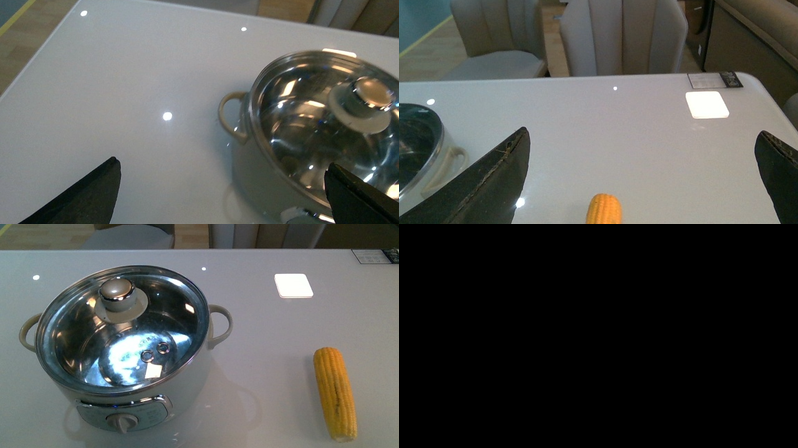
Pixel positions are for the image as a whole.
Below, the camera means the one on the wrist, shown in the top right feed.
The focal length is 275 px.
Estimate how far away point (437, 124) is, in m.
0.416
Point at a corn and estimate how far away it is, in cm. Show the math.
Pixel: (604, 218)
Edges: (586, 216), (621, 216)
Size in pixels = 621 - 586 = 35 px
Actual size ≈ 4.9 cm
Depth = focal length * actual size / size in pixels = 275 * 4.9 / 35 = 38.5 cm
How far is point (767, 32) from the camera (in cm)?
118.4
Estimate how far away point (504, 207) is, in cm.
8.2
